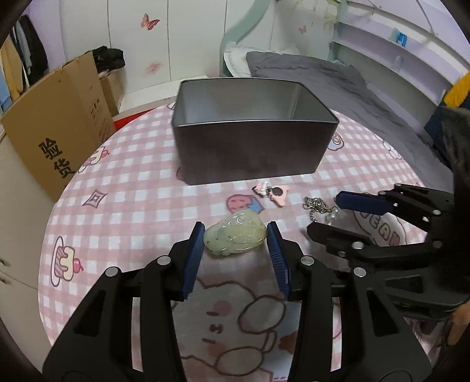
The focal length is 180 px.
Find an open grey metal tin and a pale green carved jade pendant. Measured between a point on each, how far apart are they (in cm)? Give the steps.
Open grey metal tin: at (253, 129), depth ≈ 12.9 cm
Pale green carved jade pendant: at (235, 236), depth ≈ 11.4 cm
Offset in the image plane ≈ 7.5 cm
Depth offset = 12.9 − 11.4 = 1.5 cm
Straight-line distance = √(offset in the image plane² + depth offset²) = √(7.5² + 1.5²) = 7.6 cm
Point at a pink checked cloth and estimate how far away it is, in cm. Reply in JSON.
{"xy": [132, 188], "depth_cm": 16.0}
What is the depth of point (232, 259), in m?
0.127
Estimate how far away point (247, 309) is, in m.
0.103
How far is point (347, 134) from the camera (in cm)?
24.6
